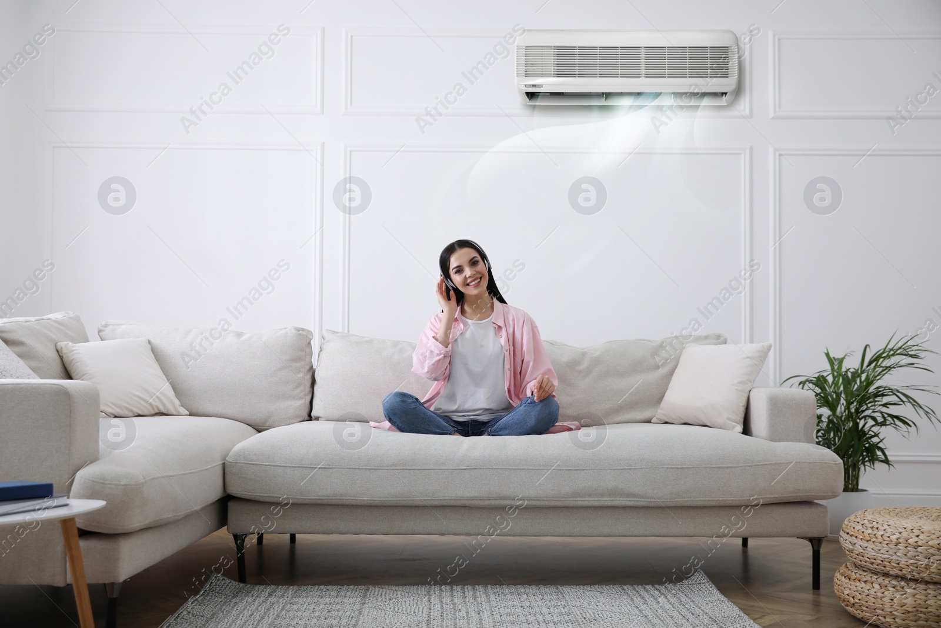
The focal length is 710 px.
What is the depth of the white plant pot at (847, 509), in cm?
284.8
